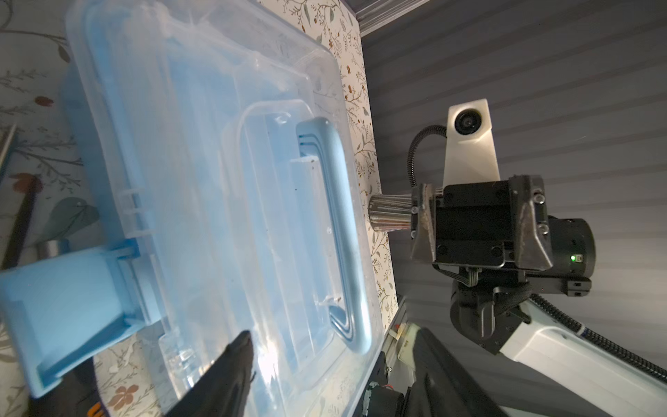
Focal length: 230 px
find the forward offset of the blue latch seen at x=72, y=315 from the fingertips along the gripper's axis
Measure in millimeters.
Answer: 19 mm.
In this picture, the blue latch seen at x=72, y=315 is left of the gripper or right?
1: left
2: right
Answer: 1
